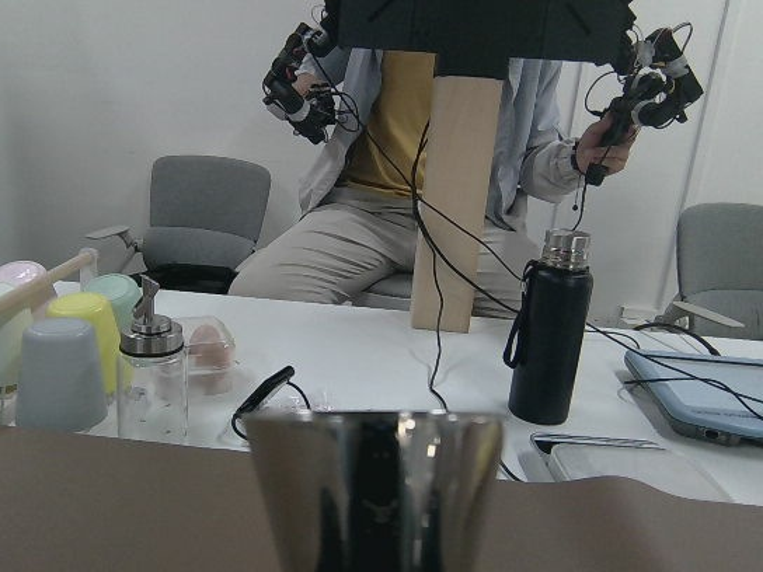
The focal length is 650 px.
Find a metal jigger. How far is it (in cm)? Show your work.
Position in the image: (375, 495)
Opposite edges: (269, 519), (480, 519)
Apparent span = 480 - 269 = 211 px
True span ≈ 4.6 cm
Depth = focal length · true span / apparent span = 650 · 4.6 / 211 = 14.2 cm
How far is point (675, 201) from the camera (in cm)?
225.8
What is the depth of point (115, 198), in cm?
236.1
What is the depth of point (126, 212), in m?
2.374
